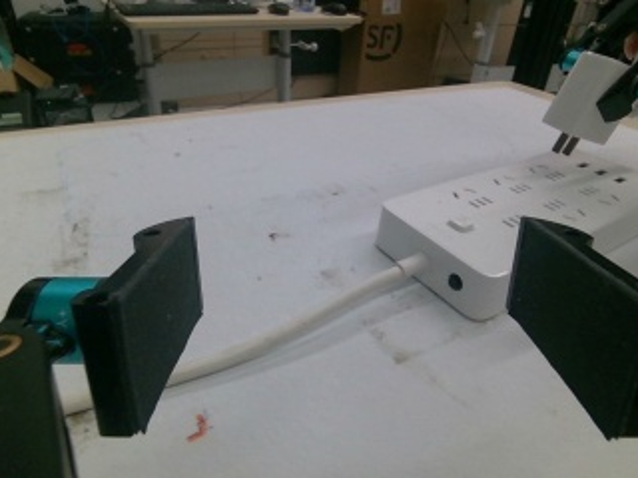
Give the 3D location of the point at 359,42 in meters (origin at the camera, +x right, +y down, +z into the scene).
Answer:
(0.243, -1.169, 2.557)

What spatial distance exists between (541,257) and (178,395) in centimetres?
14.8

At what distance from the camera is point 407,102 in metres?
0.551

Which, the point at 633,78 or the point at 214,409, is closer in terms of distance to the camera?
the point at 214,409

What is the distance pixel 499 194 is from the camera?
0.283 metres

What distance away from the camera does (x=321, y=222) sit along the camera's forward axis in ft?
0.978

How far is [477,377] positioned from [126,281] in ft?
0.559

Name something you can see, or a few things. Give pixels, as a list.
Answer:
- white round cord [294,333]

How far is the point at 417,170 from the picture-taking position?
379 millimetres

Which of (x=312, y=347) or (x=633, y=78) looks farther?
(x=633, y=78)

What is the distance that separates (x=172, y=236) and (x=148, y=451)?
0.357 feet

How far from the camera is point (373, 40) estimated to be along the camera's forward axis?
2.555 metres

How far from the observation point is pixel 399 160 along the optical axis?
0.396m

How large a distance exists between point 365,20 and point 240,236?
100.72 inches

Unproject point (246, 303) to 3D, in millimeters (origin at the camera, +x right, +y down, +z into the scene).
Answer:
(-38, 34, 227)

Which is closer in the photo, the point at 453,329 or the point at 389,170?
the point at 453,329

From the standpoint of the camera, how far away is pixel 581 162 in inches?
13.30

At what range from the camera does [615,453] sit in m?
0.168
